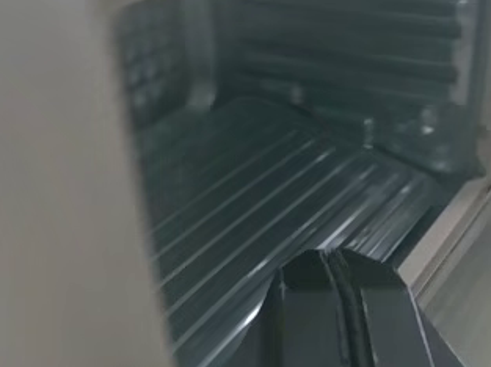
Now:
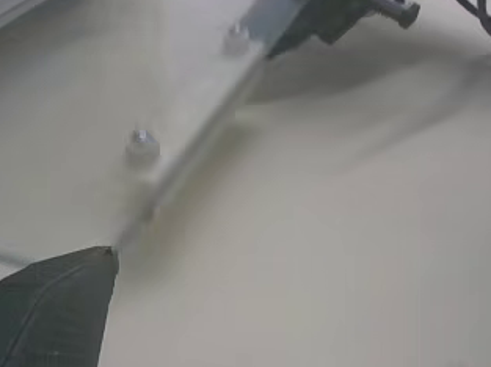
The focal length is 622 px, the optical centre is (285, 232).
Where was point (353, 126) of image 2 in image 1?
out of view
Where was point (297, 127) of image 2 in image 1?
out of view
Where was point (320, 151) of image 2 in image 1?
out of view
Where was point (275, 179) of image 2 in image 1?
out of view
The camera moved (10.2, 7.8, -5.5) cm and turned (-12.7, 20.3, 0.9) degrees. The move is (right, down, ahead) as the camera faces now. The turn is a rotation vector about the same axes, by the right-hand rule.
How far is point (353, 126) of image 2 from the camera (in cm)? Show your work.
Match in image 1: out of view, so can't triangulate
Estimated depth ≈ 33.4 cm
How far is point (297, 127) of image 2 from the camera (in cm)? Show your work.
Match in image 1: out of view, so can't triangulate
Estimated depth ≈ 32.4 cm
